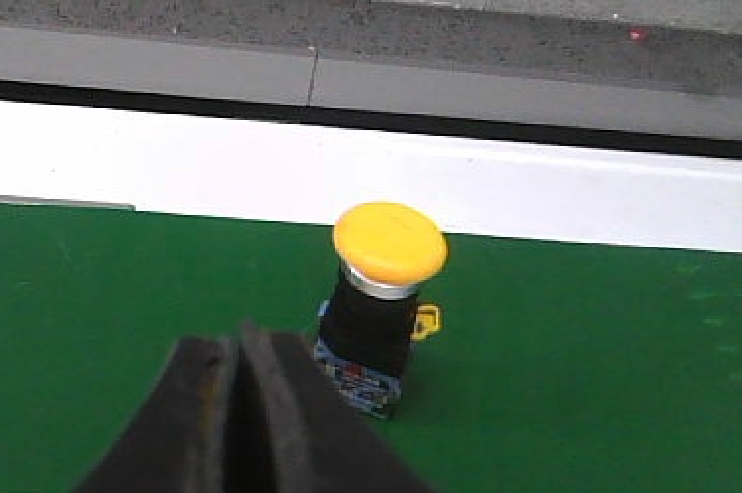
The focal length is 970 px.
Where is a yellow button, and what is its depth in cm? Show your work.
Pixel: (393, 243)
Edges: (334, 244), (445, 244)
Span in pixels = 445 - 334 = 111 px
Actual span ≈ 3.7 cm
Depth = focal length · actual span / span in pixels = 970 · 3.7 / 111 = 32.3 cm
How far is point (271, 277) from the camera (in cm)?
41.0
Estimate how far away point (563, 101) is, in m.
0.62
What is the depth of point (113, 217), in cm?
42.9
